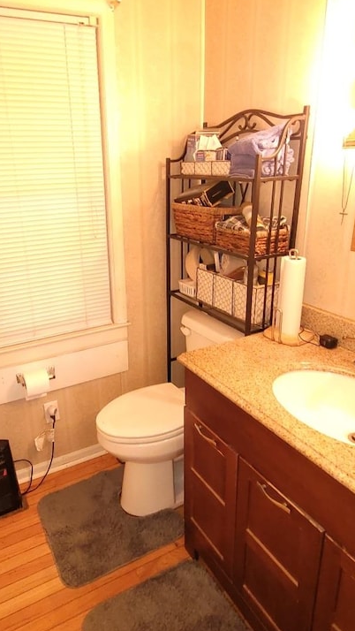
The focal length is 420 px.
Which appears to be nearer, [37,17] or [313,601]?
[313,601]

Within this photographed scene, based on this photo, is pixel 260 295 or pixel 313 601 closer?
pixel 313 601

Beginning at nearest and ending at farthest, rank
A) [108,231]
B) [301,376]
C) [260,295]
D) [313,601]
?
1. [313,601]
2. [301,376]
3. [260,295]
4. [108,231]

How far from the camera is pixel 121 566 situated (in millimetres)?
1744

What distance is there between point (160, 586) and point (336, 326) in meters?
1.19

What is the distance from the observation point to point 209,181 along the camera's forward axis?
1.94 m

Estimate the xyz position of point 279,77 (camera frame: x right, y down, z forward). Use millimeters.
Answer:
(391, -929, 1646)

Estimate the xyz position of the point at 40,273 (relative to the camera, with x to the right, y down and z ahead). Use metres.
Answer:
(-0.64, -0.20, 1.91)

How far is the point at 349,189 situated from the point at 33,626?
1.90 meters

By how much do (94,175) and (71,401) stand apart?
1154mm

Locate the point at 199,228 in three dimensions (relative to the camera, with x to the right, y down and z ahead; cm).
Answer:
(9, -39, 186)

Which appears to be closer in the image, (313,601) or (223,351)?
(313,601)

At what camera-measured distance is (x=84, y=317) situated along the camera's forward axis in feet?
6.91

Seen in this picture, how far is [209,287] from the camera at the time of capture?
6.30ft

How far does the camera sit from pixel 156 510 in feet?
6.56

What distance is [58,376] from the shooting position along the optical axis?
2.10 m

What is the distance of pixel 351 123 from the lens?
4.64 ft

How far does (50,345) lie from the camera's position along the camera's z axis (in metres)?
2.03

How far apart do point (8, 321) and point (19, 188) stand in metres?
0.60

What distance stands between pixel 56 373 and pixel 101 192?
3.00ft

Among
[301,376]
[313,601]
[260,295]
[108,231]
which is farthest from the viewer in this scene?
[108,231]

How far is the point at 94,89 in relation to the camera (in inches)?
70.9

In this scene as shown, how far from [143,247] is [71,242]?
1.29 feet
